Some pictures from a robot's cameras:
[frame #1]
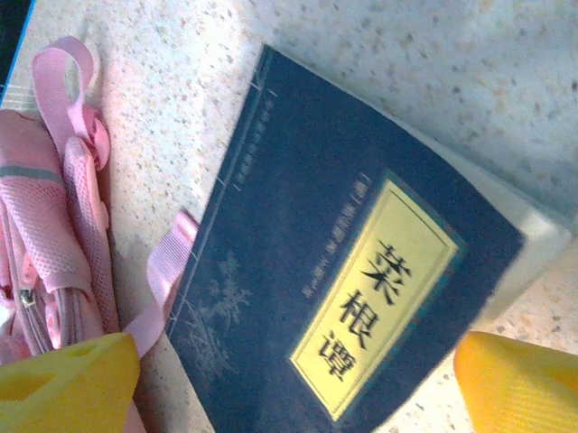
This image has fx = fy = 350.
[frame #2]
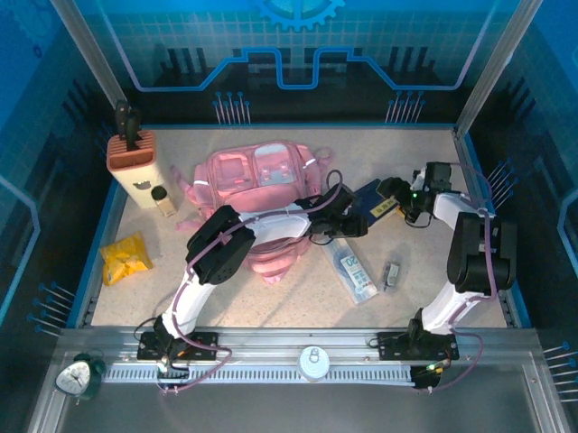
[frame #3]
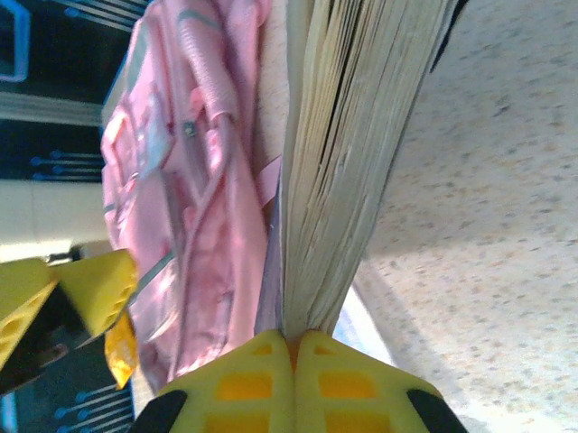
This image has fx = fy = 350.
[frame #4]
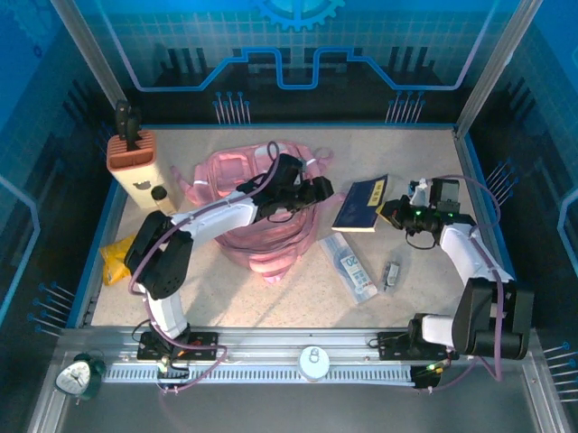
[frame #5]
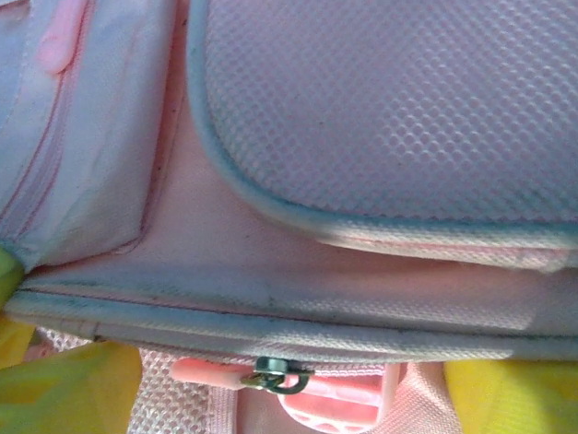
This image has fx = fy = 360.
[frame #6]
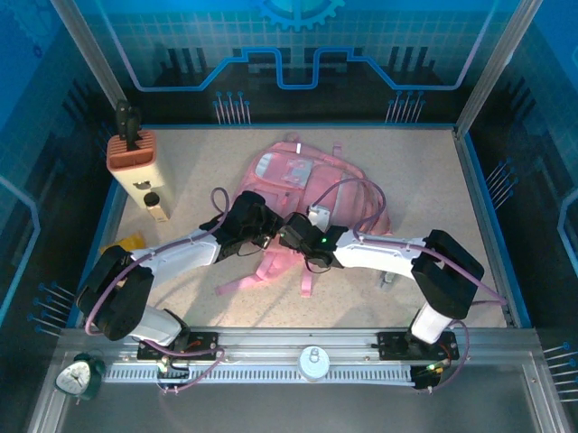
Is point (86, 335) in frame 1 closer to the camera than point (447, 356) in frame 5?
no

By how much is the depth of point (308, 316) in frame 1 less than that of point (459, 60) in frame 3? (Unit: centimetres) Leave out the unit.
3.9

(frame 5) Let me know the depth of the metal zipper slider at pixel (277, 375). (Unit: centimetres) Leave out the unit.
8.0

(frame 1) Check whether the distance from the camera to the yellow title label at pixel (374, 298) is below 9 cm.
no

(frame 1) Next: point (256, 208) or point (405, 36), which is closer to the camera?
point (405, 36)

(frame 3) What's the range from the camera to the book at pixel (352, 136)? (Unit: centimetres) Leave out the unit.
8.7

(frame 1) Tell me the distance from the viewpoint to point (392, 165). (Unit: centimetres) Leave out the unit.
10.8

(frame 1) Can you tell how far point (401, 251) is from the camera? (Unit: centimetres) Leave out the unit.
10.7

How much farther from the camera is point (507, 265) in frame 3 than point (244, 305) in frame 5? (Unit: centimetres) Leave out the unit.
9.4

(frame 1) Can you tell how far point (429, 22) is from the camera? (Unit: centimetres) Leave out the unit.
11.4

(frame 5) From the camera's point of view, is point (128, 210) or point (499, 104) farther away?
point (128, 210)

